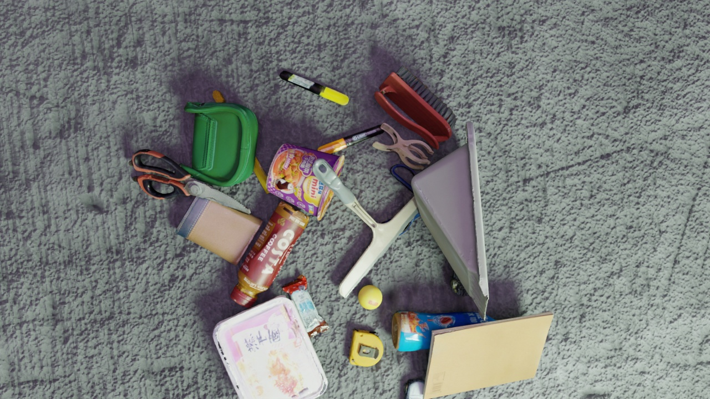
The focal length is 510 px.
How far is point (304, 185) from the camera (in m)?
0.762
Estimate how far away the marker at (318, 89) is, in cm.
85.7
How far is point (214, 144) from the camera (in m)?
0.768
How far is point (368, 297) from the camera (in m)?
0.830
